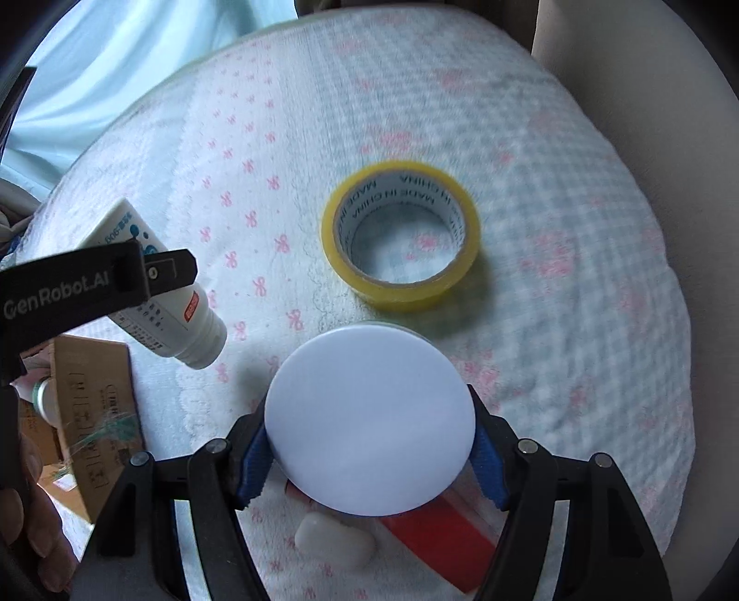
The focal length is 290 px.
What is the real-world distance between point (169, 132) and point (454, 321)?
401 millimetres

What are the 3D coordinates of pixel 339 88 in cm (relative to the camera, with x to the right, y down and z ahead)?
(-3.1, -22.8, 21.4)

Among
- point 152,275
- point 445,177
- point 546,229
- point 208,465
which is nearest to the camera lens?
point 208,465

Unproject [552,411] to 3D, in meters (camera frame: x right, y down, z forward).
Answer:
(0.122, 0.064, 0.154)

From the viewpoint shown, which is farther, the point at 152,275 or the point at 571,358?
the point at 571,358

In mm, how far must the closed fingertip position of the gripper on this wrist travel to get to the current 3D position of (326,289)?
85

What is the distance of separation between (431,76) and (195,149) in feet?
0.85

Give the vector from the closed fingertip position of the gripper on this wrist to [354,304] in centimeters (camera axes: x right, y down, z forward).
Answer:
(-1.1, -4.4, 5.5)

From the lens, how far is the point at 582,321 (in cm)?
15.9

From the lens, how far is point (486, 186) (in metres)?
0.18

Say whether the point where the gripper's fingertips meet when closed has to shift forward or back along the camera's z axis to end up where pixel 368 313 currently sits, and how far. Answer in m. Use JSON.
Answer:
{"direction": "forward", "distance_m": 0.053}

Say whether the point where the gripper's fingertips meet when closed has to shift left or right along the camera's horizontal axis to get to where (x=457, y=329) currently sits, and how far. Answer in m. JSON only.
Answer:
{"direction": "right", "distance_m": 0.054}

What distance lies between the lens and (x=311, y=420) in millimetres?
83

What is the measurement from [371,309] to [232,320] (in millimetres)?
103

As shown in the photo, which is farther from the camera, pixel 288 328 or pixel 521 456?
pixel 288 328

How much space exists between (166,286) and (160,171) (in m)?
0.26

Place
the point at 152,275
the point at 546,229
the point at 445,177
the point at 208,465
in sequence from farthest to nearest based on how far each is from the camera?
the point at 546,229
the point at 445,177
the point at 152,275
the point at 208,465

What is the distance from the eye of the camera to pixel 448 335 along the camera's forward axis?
0.567 ft

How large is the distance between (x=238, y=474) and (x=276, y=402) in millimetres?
27

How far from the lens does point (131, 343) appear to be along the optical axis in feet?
0.66

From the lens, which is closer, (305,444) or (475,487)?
(305,444)

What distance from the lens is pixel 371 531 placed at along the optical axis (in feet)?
0.52

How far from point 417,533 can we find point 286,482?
0.10m

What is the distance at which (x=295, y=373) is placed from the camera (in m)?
0.09

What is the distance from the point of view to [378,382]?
0.08 meters

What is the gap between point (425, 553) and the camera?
14.8 centimetres

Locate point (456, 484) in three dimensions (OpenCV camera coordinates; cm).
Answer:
(5.7, 11.1, 15.7)
